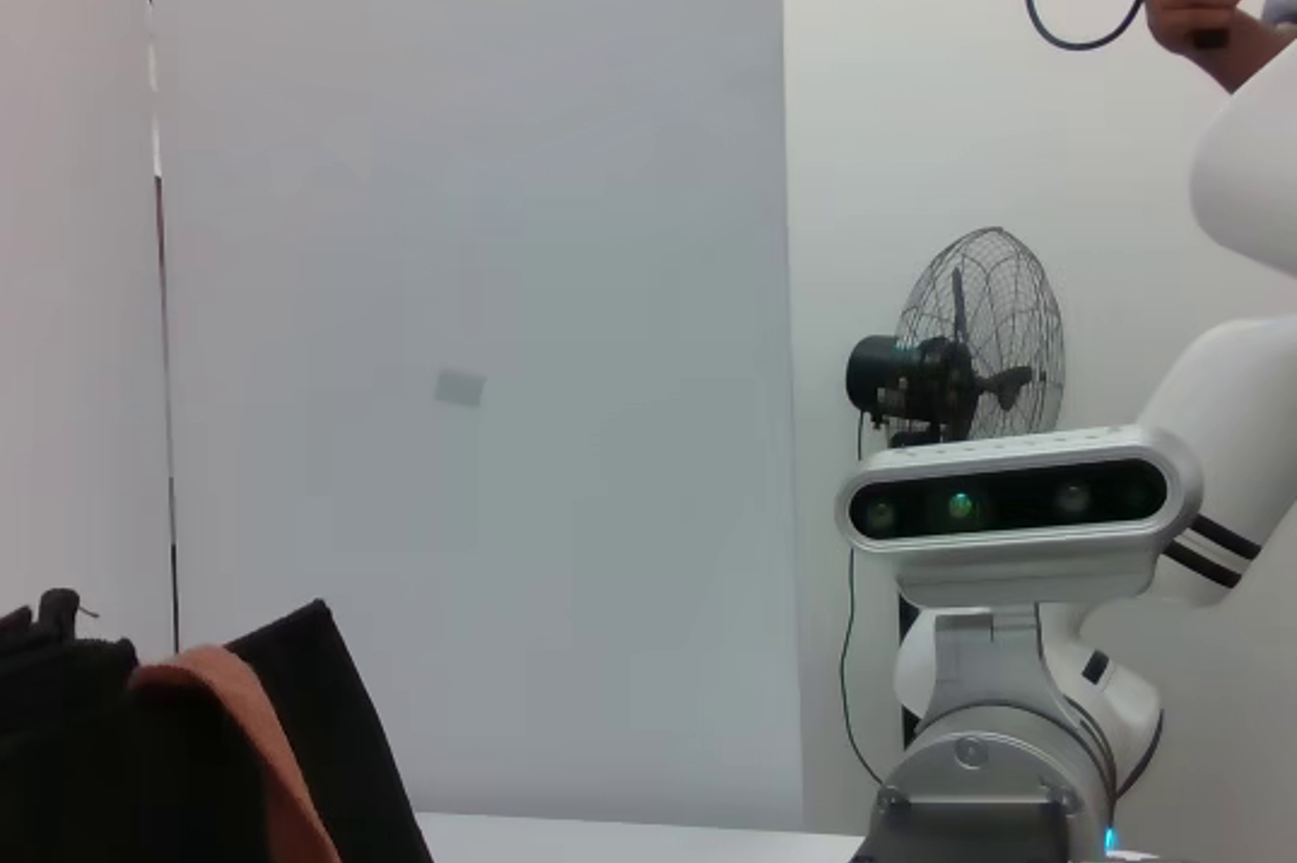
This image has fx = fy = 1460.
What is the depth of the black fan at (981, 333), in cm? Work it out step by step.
True span ≈ 32.3 cm
Edge pixels: (857, 347), (1058, 325)
Apparent span = √((1058 - 857)² + (347 - 325)²) = 202 px
Depth = focal length · true span / apparent span = 1460 · 32.3 / 202 = 233.5 cm
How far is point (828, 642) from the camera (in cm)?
255.7
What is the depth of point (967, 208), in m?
2.41
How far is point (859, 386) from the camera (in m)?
2.38
